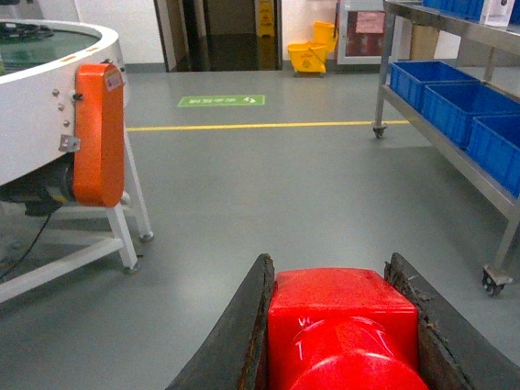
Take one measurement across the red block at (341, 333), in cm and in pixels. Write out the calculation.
Physical size ≈ 2.8 cm
Opposite edges: (269, 333), (417, 333)
Size in pixels = 417 − 269 = 148 px
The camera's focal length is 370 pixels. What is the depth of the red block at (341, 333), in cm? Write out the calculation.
Depth = focal length × physical size / size in pixels = 370 × 2.8 / 148 = 7.0 cm
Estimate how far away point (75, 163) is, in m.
1.10
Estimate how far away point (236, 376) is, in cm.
6.0
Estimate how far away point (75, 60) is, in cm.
110.7
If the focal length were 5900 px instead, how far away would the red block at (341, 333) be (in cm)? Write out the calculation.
Depth = focal length × physical size / size in pixels = 5900 × 2.8 / 148 = 111.6 cm
